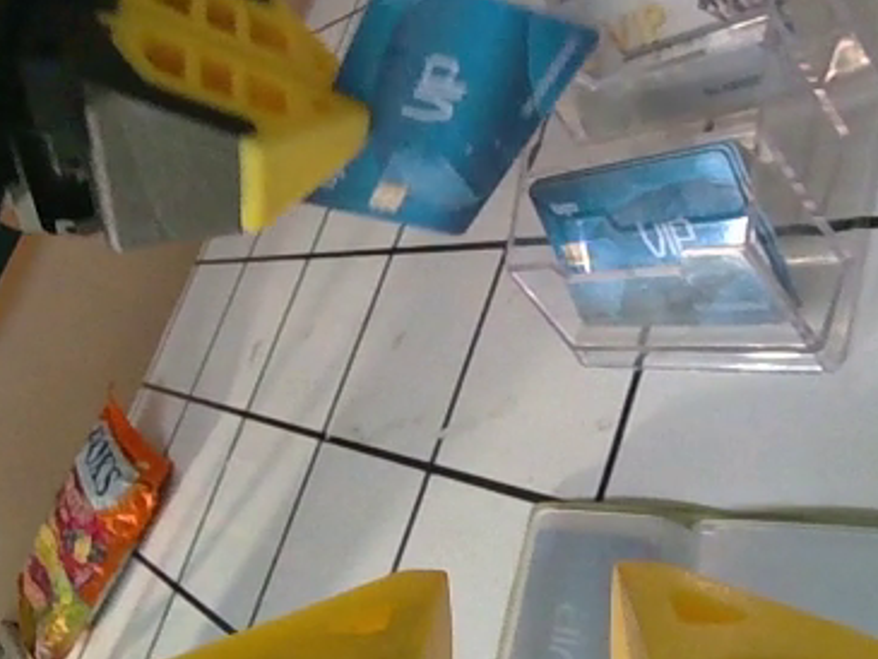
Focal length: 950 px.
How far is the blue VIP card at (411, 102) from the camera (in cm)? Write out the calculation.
Actual size ≈ 5.0 cm
Opposite edges: (338, 77), (527, 141)
Apparent size = sqrt((527 - 338)^2 + (141 - 77)^2) = 200 px
Distance from the camera = focal length * actual size / apparent size = 950 * 5.0 / 200 = 23.8 cm
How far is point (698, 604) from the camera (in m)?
0.080
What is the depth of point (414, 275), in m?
0.461
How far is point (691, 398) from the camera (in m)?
0.295
